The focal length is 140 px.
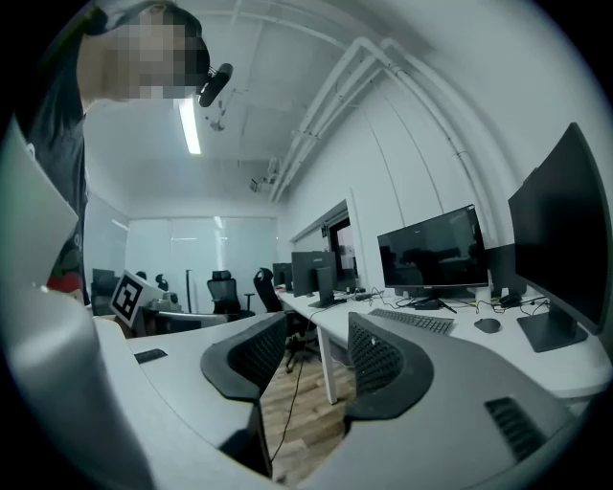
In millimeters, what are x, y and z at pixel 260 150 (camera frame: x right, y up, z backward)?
(-1174, 2096, -2803)

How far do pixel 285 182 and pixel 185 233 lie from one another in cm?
245.3

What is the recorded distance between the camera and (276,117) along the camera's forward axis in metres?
2.022

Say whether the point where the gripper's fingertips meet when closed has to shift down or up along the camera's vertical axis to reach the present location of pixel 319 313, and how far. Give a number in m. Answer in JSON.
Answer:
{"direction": "down", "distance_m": 0.407}

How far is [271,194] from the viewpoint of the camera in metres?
3.246

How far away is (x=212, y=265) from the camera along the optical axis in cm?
270.9

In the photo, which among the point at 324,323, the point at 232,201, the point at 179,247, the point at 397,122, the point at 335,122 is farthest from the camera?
the point at 232,201

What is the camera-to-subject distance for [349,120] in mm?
1450

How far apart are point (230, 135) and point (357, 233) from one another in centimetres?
305.6

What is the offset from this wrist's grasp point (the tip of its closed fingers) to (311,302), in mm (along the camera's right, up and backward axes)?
(0, -467, -1125)

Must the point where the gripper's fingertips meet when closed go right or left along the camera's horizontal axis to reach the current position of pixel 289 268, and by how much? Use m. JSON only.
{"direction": "left", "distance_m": 0.348}

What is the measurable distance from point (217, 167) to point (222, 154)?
0.422m

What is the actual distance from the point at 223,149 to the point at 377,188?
3.314 meters

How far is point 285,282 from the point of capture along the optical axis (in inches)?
84.38

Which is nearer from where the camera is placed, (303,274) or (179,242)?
(303,274)

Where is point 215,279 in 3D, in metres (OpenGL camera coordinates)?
(-1.614, -0.596, -2.123)

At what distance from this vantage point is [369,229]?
131.8 cm

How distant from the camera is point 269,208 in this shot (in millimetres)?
3473

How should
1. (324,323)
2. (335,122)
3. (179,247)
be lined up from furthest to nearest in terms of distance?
(179,247)
(335,122)
(324,323)

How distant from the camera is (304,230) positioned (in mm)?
2696

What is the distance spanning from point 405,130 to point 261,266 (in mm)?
3326

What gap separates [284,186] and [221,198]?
1.549 metres

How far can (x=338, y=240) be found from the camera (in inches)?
86.05

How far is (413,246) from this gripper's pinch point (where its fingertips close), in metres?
0.850

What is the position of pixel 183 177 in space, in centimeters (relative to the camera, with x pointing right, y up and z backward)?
(-306.8, 159.1, -258.0)

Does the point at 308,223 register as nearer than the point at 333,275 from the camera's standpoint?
No

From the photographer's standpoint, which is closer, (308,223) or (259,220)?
(308,223)
